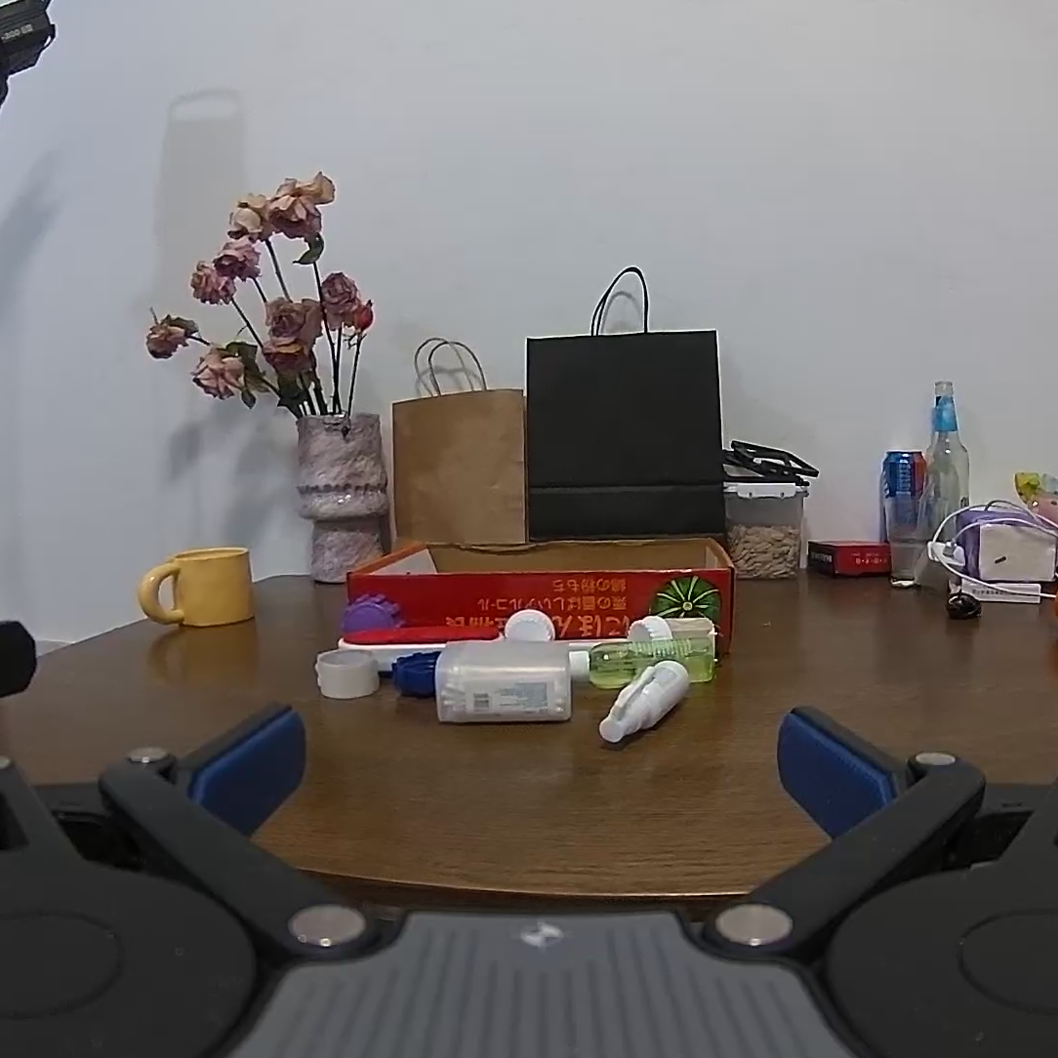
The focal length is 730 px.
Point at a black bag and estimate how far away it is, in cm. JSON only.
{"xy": [621, 411], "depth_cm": 92.5}
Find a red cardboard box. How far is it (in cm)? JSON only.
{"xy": [593, 587], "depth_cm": 59.0}
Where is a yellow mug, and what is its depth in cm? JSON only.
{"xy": [209, 578], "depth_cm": 73.6}
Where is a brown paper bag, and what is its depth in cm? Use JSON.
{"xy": [458, 446], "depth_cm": 101.6}
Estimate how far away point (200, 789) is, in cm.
9.1
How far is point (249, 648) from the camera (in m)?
0.650
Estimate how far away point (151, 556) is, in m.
1.193
